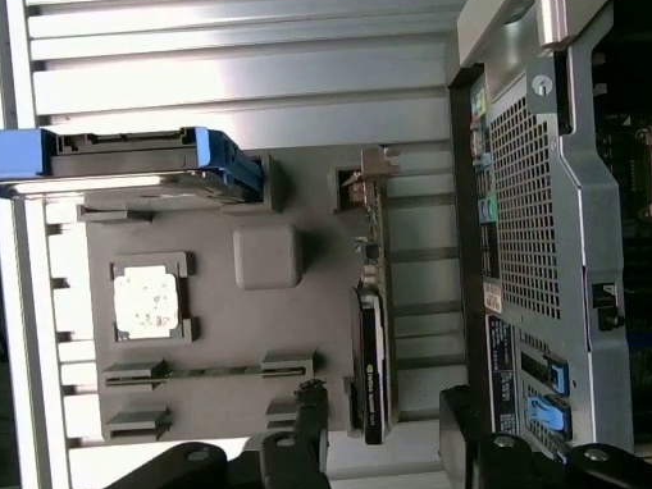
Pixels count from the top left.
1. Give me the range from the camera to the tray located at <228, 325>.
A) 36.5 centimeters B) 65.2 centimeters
A)
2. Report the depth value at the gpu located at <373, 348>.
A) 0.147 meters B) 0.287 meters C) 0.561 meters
B)
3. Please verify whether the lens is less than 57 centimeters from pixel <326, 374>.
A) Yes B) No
A)
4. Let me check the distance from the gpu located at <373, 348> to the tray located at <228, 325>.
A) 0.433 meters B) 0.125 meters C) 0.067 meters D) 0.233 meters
B)
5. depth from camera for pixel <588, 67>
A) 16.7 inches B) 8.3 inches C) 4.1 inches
B)
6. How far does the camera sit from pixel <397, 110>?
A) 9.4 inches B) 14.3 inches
B)
